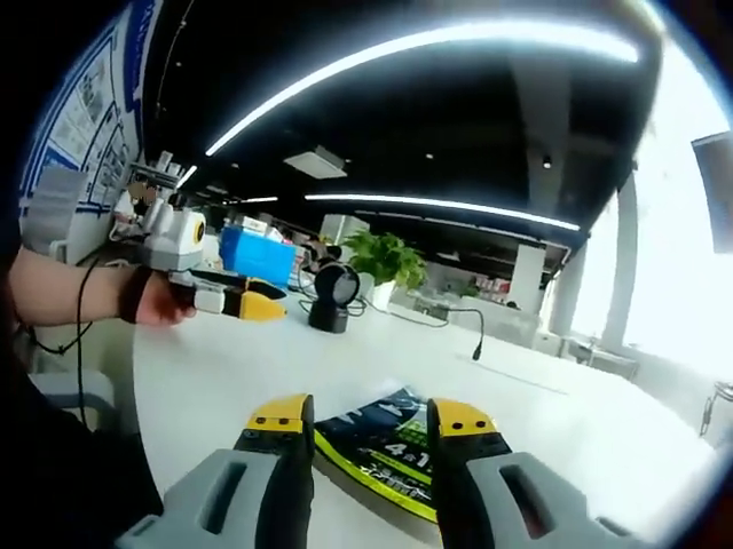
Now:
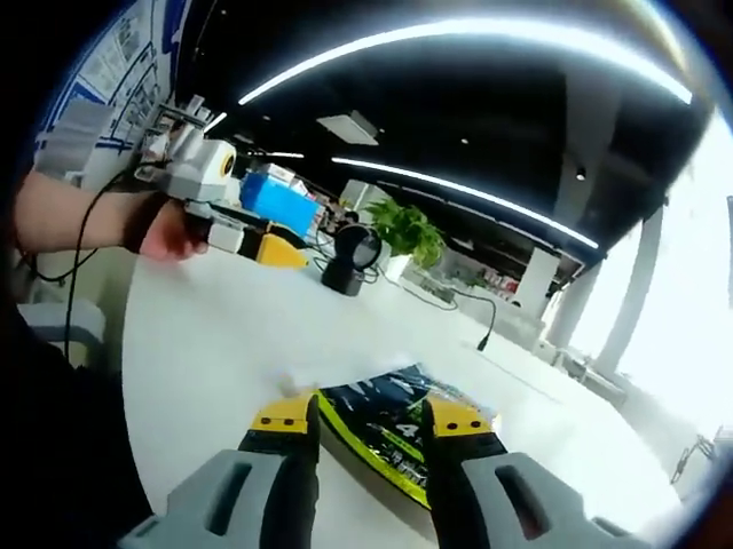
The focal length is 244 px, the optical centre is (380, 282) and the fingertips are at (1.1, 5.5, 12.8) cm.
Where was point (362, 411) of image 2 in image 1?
[352, 438]
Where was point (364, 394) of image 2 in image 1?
[353, 423]
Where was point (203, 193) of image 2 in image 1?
[182, 263]
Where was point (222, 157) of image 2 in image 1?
[193, 227]
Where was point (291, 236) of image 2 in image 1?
[269, 289]
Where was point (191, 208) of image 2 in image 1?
[175, 278]
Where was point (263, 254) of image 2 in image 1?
[245, 311]
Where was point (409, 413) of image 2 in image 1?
[397, 433]
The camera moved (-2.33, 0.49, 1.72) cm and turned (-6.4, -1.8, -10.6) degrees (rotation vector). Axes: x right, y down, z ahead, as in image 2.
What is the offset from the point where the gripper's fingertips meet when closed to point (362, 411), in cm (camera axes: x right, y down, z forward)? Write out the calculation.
In image 1: (352, 438)
Lens distortion: too large to triangulate
Depth by eye ≈ 14.6 cm
Right of the camera ≈ -1.2 cm
Down from the camera ≈ 8.6 cm
Offset = (right, down, depth) − fingertips = (-1.2, 8.6, 14.6) − (1.1, 5.5, 12.8) = (-2.3, 3.1, 1.8) cm
Would closing now pinch that exact spot? no
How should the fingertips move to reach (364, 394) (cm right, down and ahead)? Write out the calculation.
In image 1: (353, 423)
Lens distortion: too large to triangulate
Depth by eye ≈ 16.6 cm
Right of the camera ≈ -1.2 cm
Down from the camera ≈ 8.3 cm
Offset = (right, down, depth) − fingertips = (-1.2, 8.3, 16.6) − (1.1, 5.5, 12.8) = (-2.3, 2.8, 3.8) cm
Would closing now pinch that exact spot? no
